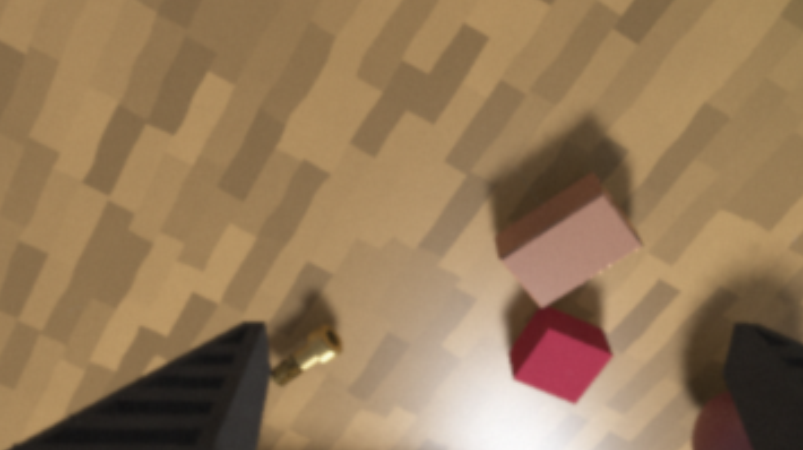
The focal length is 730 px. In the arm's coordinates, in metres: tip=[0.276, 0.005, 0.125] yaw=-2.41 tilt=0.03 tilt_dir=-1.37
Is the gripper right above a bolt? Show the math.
Bolt: pixel (315, 349)
Going straight down, the gripper lands at: (460, 134)
Gap right in the picture ≈ -0.049 m
Gap up in the picture ≈ -0.076 m
Picture right, in the arm's axes = (cos(yaw), sin(yaw)) = (cos(-2.41), sin(-2.41)) = (-0.744, -0.668)
Picture up, in the arm's axes = (-sin(yaw), cos(yaw)) = (0.668, -0.744)
Move = gap right × picture right + gap up × picture up = -0.049 × (-0.744, -0.668) + (-0.076) × (0.668, -0.744) = (-0.014, 0.089) m
Target = tip + move = (0.276, 0.005) + (-0.014, 0.089) = (0.262, 0.094) m
Distance to move = √((-0.014)² + 0.089²) = 0.090 m
Lined up (within 0.02 m)? 0.090 ≥ 0.02, so no
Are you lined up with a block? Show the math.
Block: pixel (566, 240)
Going straight down, the gripper lands at: (460, 134)
Gap right in the picture ≈ 0.033 m
Gap up in the picture ≈ -0.030 m
Picture right, in the arm's axes = (cos(yaw), sin(yaw)) = (cos(-2.41), sin(-2.41)) = (-0.744, -0.668)
Picture up, in the arm's axes = (-sin(yaw), cos(yaw)) = (0.668, -0.744)
Move = gap right × picture right + gap up × picture up = 0.033 × (-0.744, -0.668) + (-0.030) × (0.668, -0.744) = (-0.045, 0.000) m
Target = tip + move = (0.276, 0.005) + (-0.045, 0.000) = (0.231, 0.005) m
Distance to move = √((-0.045)² + 0.000²) = 0.045 m
Lined up (within 0.02 m)? 0.045 ≥ 0.02, so no
